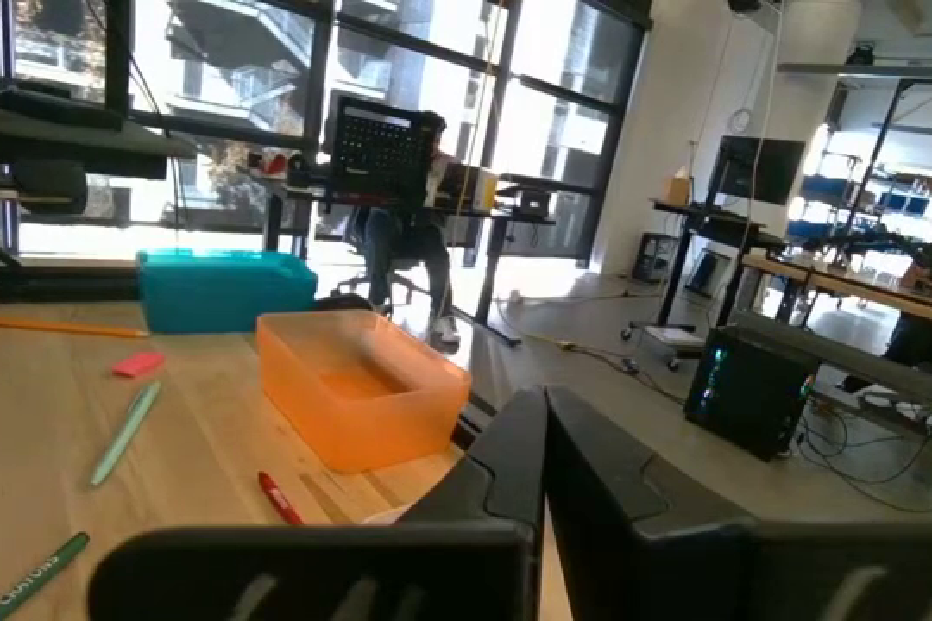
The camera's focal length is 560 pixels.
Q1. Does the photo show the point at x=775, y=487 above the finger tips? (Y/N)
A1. N

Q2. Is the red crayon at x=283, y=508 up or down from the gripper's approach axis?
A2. Down

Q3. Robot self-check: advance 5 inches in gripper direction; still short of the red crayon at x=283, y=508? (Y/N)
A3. Y

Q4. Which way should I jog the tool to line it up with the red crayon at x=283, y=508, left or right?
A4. Left

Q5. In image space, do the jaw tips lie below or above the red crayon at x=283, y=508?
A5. Above

